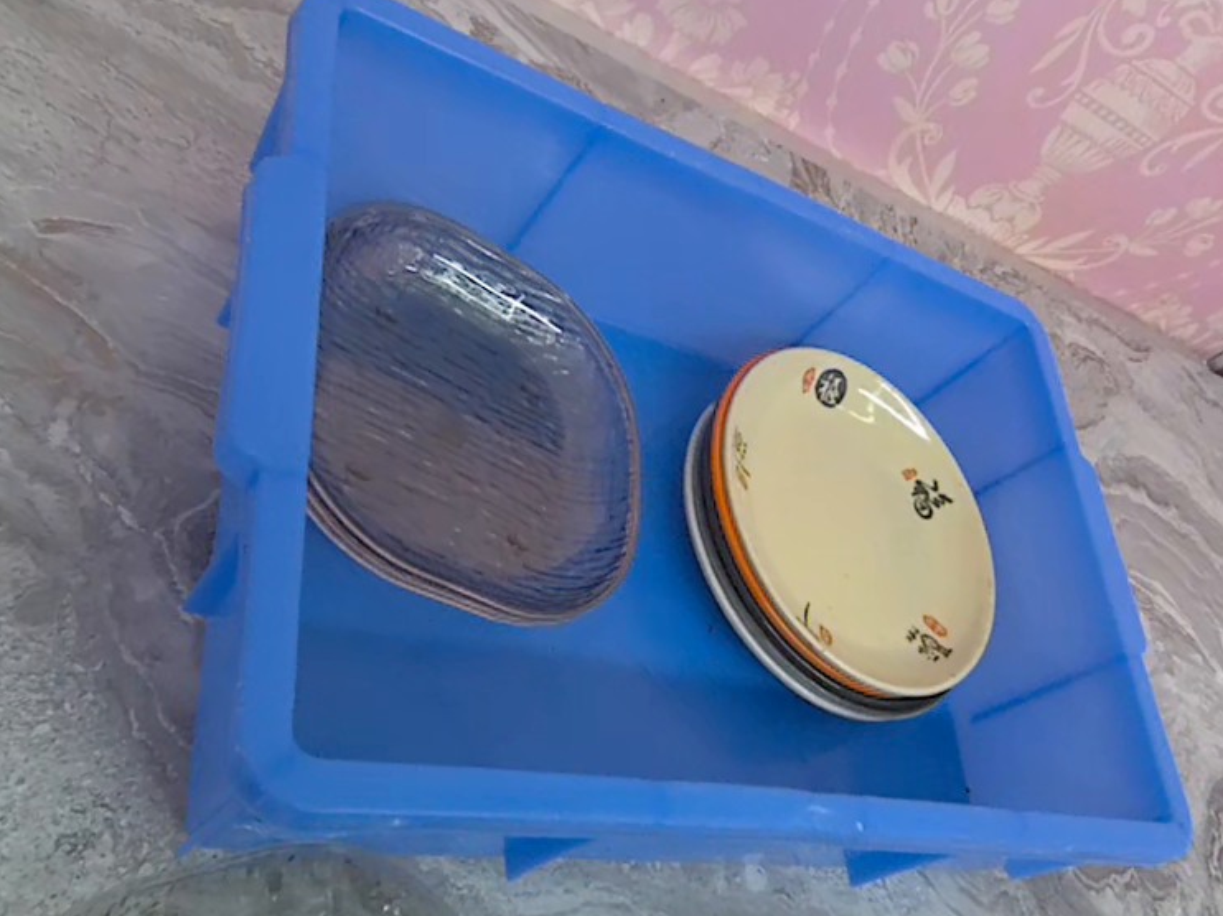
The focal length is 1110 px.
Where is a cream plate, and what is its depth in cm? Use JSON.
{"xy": [843, 491], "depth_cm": 49.8}
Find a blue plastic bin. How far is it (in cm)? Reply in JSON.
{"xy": [402, 725], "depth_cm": 35.4}
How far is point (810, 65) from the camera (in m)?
0.662
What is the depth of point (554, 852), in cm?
34.8
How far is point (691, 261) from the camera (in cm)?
46.6
